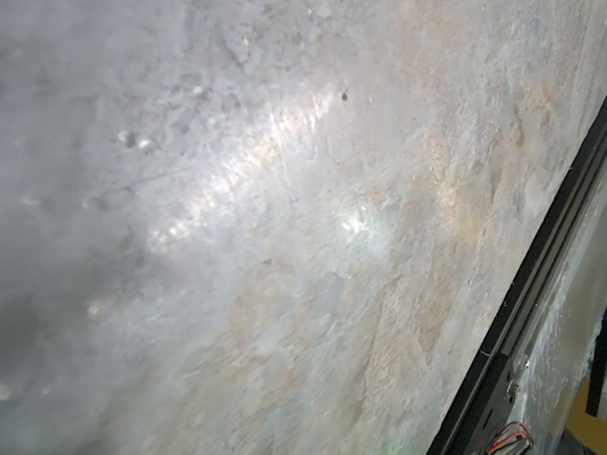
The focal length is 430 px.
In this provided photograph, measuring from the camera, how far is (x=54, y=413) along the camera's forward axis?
9.6 cm

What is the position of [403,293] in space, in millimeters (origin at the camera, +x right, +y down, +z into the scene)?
(42, 26, 177)

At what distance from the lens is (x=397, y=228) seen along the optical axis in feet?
0.532

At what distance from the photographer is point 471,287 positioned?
0.744ft

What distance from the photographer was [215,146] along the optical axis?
0.344 ft

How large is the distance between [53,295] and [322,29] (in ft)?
0.264

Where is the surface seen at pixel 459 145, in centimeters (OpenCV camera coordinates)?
(6.9, -3.4, 18.1)

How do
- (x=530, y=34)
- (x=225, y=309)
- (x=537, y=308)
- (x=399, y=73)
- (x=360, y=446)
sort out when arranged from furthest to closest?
(x=537, y=308) → (x=530, y=34) → (x=360, y=446) → (x=399, y=73) → (x=225, y=309)

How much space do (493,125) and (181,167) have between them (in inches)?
6.16

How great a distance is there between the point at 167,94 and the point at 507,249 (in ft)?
0.737

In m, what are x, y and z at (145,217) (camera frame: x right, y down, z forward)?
(-0.030, -0.002, 0.099)

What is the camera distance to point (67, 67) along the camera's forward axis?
0.277 feet

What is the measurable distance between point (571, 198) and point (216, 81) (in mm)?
342

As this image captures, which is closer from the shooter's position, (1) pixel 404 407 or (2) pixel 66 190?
(2) pixel 66 190

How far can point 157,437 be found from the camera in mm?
112

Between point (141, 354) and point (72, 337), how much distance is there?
1.4cm

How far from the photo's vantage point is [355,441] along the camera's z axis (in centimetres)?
17.7

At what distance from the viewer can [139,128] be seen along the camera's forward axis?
0.094 meters

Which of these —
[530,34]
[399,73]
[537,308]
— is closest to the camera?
[399,73]

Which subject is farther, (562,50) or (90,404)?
(562,50)

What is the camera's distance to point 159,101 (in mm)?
95

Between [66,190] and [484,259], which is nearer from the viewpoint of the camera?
[66,190]

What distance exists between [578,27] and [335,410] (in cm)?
26.3
